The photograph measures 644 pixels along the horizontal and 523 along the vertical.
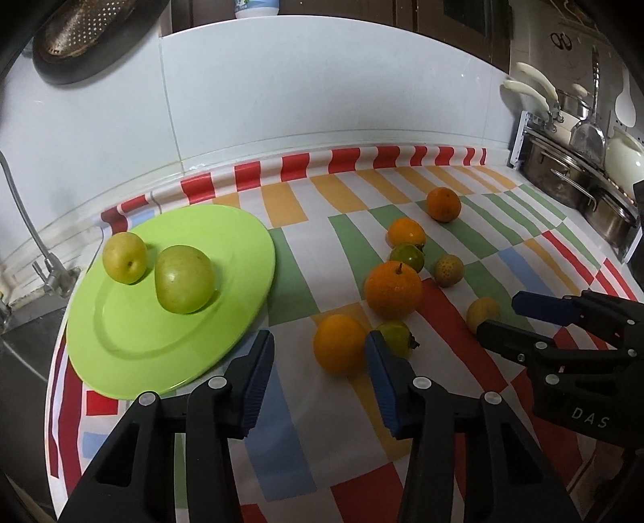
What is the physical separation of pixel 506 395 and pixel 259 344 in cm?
16.2

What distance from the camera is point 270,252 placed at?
0.634 ft

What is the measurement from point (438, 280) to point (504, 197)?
0.290 meters

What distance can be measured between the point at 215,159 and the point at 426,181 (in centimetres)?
31.0

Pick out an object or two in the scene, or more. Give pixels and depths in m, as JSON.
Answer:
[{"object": "orange", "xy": [339, 343], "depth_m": 0.128}, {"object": "green plate", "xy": [133, 342], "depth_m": 0.147}, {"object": "small green fruit", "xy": [395, 337], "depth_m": 0.131}]

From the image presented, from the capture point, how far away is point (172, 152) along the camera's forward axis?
0.260 metres

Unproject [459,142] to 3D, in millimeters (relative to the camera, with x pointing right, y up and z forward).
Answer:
(286, 268, 394)

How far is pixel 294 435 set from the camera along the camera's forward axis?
114 millimetres

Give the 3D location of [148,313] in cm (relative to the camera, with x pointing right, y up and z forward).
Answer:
(-14.2, -3.3, 16.8)

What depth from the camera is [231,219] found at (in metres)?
0.234

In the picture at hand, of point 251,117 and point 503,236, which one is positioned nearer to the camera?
point 503,236

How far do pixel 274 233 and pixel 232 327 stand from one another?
12.1 cm

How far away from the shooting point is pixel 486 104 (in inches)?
13.51

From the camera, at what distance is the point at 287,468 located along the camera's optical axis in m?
0.100

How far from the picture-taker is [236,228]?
0.225 metres

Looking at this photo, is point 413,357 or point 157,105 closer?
point 413,357

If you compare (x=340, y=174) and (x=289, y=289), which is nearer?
(x=289, y=289)

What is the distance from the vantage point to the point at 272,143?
12.04 inches
